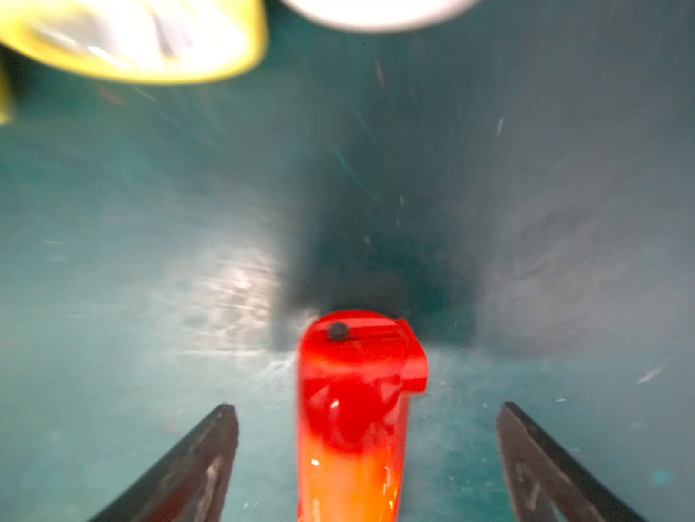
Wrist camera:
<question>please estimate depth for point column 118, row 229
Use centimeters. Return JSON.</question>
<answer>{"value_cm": 10.4}</answer>
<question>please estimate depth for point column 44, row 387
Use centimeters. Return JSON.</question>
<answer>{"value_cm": 13.0}</answer>
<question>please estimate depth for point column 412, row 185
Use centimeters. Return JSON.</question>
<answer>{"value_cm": 9.2}</answer>
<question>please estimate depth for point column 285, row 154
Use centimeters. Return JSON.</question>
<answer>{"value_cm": 9.2}</answer>
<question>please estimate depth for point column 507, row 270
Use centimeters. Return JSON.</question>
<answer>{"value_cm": 9.9}</answer>
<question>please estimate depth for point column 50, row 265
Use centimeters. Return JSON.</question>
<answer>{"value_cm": 11.0}</answer>
